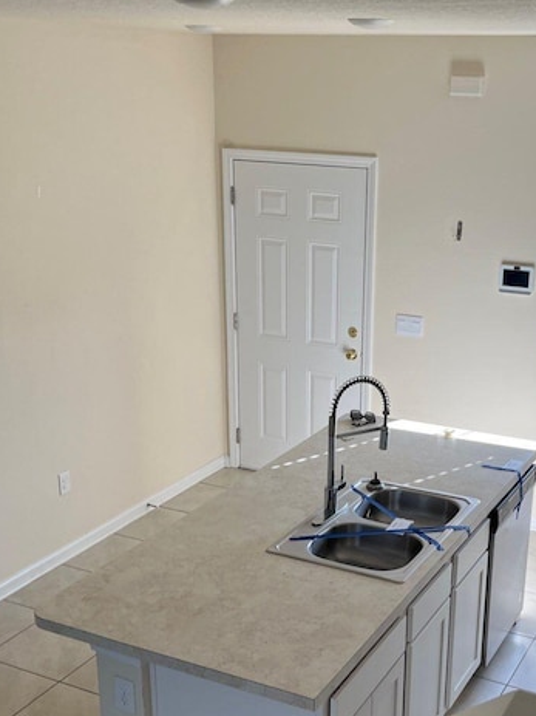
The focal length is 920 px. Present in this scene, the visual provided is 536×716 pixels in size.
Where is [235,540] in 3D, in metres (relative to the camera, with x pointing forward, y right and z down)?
(3.25, -0.12, 0.65)

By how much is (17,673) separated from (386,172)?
3.38 meters

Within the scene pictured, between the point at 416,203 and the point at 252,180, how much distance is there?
1095 mm

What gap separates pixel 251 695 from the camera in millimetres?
2591

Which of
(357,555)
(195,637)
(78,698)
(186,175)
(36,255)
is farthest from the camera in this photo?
(186,175)

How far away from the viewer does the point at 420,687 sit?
127 inches

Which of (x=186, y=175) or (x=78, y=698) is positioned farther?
(x=186, y=175)

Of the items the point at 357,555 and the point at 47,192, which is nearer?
the point at 357,555

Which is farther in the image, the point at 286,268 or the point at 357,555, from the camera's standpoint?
the point at 286,268

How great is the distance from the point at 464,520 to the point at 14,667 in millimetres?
2153

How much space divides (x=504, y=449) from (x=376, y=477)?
32.6 inches

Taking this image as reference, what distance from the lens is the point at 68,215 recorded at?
16.2 ft

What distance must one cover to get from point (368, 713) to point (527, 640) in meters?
1.81

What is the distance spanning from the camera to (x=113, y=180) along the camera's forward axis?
522 cm

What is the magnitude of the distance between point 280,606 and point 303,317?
131 inches

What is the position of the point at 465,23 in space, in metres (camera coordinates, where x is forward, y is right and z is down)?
(3.60, 0.75, -1.25)

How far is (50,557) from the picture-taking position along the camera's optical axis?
5018 mm

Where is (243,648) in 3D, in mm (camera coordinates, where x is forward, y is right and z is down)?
(2546, -72, 818)

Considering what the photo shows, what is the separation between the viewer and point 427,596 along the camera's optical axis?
122 inches

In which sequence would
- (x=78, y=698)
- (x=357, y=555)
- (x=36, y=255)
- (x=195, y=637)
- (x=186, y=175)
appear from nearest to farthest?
1. (x=195, y=637)
2. (x=357, y=555)
3. (x=78, y=698)
4. (x=36, y=255)
5. (x=186, y=175)

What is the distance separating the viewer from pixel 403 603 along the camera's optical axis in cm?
282

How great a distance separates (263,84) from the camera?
19.0 ft

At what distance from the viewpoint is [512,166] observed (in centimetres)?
513
